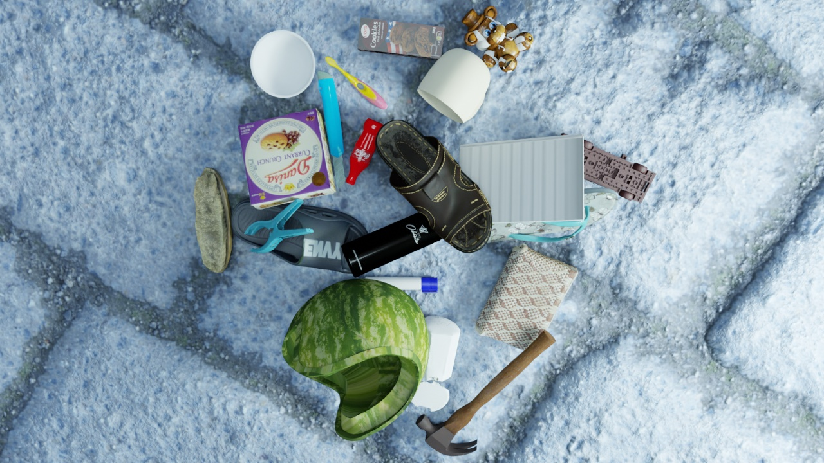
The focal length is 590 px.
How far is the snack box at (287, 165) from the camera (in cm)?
102.6
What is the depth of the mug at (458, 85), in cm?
98.5
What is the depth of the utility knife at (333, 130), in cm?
103.6
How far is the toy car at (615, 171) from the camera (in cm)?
100.8
